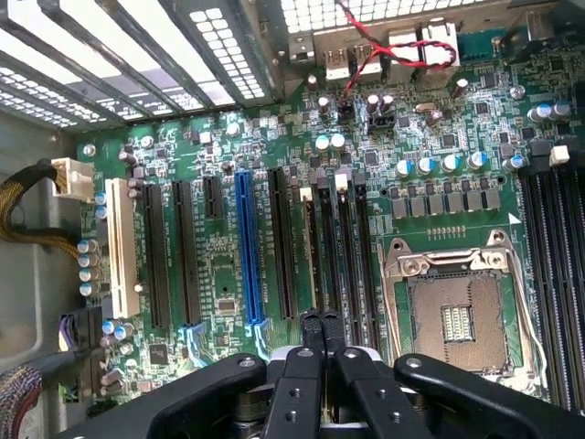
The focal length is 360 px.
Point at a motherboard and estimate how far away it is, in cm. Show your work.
Pixel: (370, 208)
Opposite edges: (82, 219), (524, 214)
Size in the image = √((524 − 82)² + (219 − 214)²) = 442 px
True size ≈ 27.4 cm
Distance from the camera = focal length × true size ÷ size in the image = 360 × 27.4 ÷ 442 = 22.3 cm
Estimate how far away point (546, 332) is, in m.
0.193
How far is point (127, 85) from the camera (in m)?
0.188
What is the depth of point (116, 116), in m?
0.224
